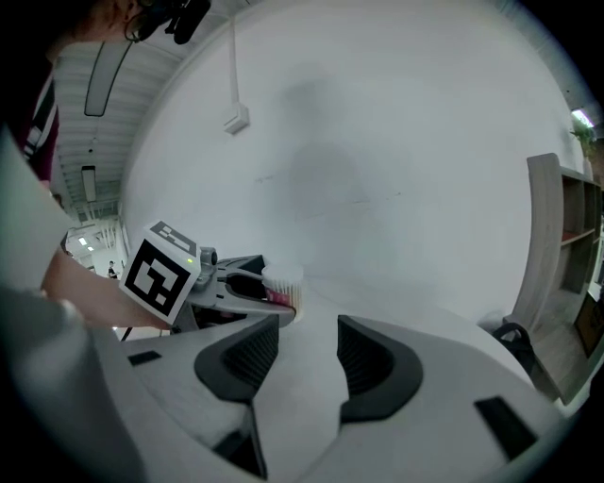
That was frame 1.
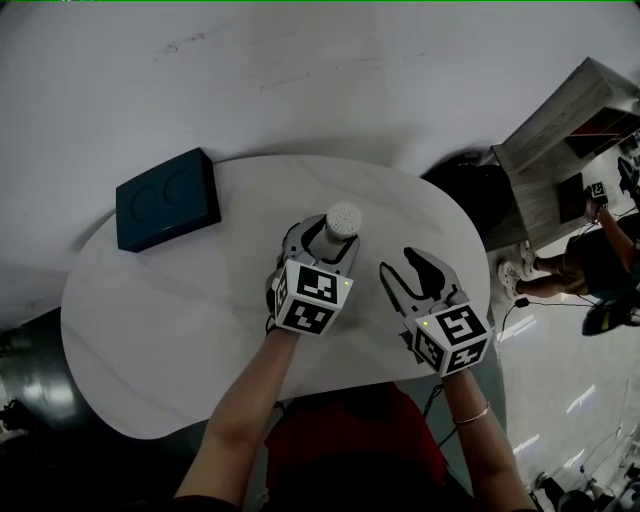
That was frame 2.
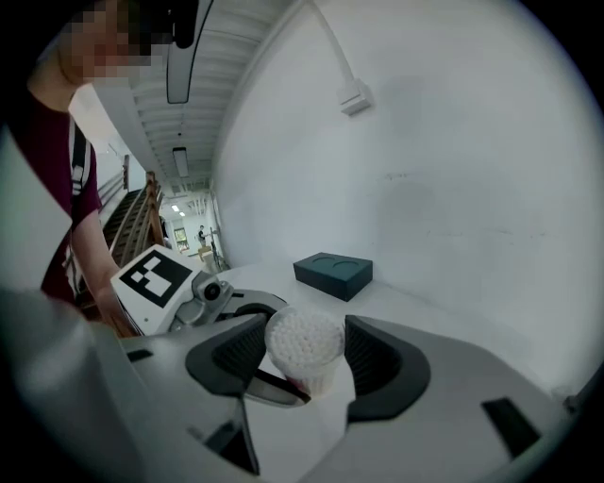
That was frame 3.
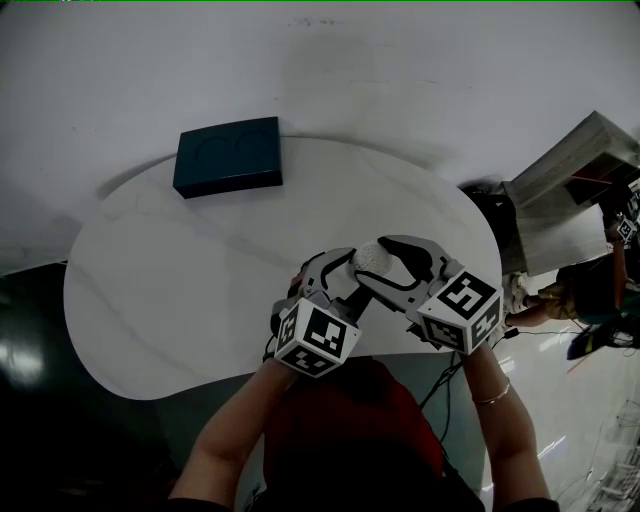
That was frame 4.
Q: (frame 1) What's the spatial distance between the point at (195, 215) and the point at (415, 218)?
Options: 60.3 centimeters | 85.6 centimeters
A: 85.6 centimeters
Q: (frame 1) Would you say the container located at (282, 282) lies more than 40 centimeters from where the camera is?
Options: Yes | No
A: No
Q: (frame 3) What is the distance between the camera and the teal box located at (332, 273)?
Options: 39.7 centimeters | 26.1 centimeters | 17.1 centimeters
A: 39.7 centimeters
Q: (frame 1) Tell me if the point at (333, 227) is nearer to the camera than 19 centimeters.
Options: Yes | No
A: No
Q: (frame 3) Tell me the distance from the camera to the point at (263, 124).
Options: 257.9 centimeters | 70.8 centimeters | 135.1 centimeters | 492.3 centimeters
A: 70.8 centimeters
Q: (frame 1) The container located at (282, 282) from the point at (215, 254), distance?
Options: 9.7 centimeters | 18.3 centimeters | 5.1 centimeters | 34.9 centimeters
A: 9.7 centimeters
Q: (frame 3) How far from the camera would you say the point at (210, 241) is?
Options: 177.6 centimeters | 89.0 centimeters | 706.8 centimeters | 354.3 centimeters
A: 354.3 centimeters
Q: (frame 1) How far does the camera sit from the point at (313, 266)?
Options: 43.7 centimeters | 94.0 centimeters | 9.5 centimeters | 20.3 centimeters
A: 43.7 centimeters
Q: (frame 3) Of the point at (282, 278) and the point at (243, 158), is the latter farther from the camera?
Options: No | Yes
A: Yes
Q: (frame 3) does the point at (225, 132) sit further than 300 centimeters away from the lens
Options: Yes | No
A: No
